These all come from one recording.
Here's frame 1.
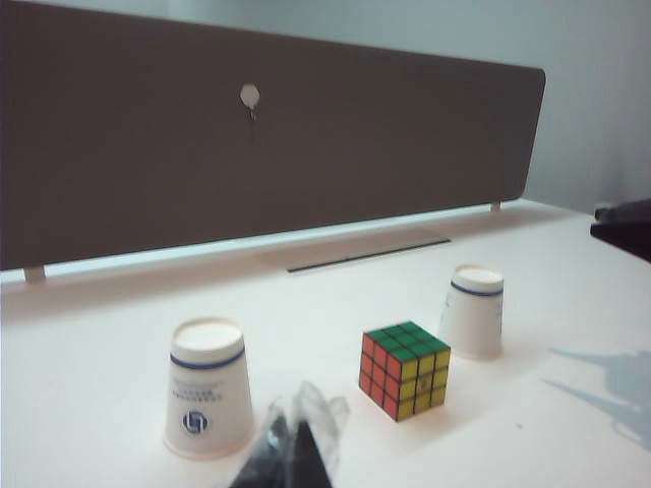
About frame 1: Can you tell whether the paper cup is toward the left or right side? left
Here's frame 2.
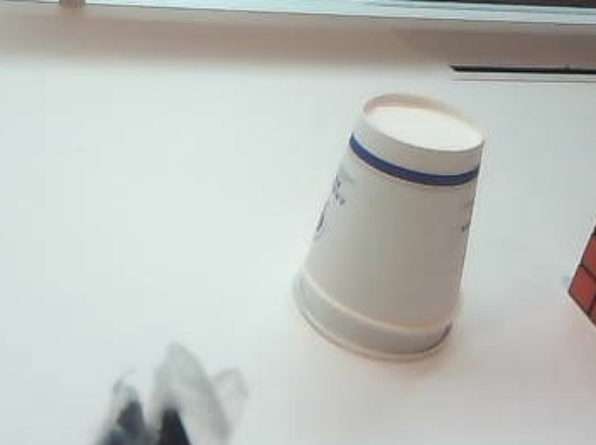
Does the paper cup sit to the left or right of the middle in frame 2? right
